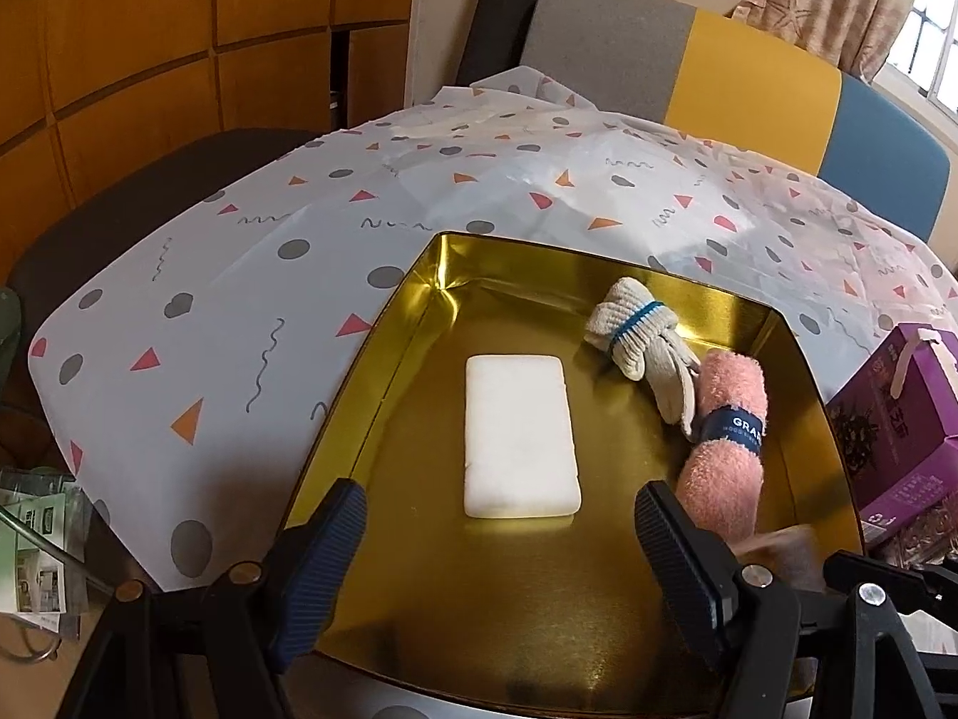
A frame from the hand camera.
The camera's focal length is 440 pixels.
How much is the width of the white sponge at x=520, y=435? A rough figure will do.
=> 6 centimetres.
Estimate the true distance between the white sponge at x=520, y=435 and the tray at x=544, y=618. A rough figure will do.
=> 10 centimetres.
